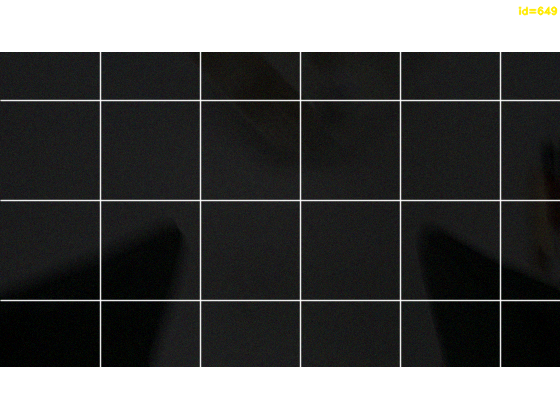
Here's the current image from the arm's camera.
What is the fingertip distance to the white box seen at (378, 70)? 36.6 centimetres
